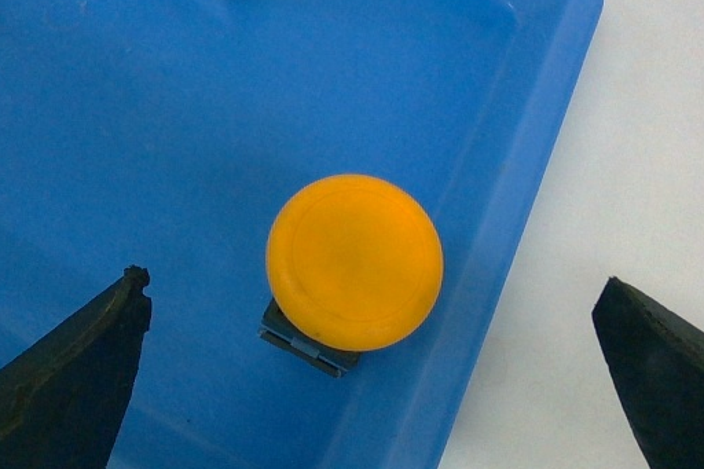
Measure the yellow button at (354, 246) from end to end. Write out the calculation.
Real size ≈ 3.8 cm
Edge pixels: (354, 175), (354, 350)
Size in pixels = 350 - 175 = 175 px
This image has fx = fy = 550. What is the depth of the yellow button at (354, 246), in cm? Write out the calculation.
Distance = focal length · real size / size in pixels = 550 · 3.8 / 175 = 11.9 cm
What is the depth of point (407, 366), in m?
0.156
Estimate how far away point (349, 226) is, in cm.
11.9
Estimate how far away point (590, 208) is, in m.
0.211
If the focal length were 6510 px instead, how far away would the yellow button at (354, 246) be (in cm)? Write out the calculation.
Distance = focal length · real size / size in pixels = 6510 · 3.8 / 175 = 141.4 cm
